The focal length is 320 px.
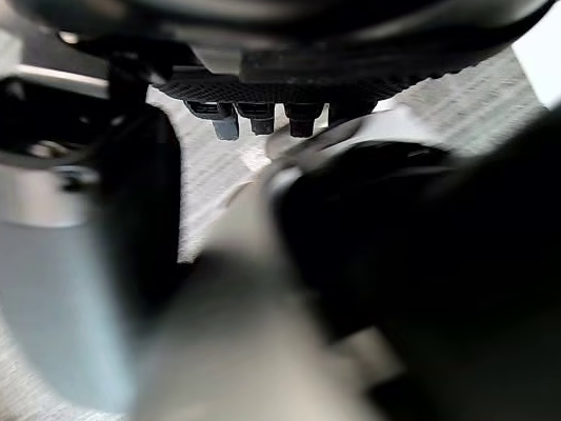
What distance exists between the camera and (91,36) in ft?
0.139

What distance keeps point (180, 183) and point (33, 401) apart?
108.3 centimetres

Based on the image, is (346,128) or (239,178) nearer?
(346,128)

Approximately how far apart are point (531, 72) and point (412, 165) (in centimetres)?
61.3

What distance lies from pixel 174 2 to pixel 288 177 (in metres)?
0.064

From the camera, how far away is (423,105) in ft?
1.994

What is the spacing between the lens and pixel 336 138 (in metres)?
0.149

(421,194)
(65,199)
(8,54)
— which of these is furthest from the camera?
(8,54)

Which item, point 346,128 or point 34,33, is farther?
point 346,128

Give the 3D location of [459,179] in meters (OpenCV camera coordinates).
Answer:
(0.036, -0.006, 0.064)

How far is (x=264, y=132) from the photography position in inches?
5.59

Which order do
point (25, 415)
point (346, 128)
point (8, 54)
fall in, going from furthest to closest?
point (25, 415)
point (8, 54)
point (346, 128)

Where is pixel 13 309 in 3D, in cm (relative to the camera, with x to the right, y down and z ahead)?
(-3.8, 1.4, 4.6)

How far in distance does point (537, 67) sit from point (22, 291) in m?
0.681

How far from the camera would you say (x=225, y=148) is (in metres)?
0.612

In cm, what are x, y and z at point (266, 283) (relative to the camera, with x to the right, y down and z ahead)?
(-0.2, 1.2, 5.3)

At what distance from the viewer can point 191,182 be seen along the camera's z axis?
63.4 cm

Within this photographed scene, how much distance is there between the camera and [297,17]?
0.143 ft

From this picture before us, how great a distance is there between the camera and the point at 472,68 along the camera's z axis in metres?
0.591

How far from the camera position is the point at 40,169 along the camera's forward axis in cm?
3.7

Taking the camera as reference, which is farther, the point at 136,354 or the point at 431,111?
the point at 431,111

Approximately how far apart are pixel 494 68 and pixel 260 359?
72.9 cm

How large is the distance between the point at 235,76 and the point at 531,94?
0.693 metres
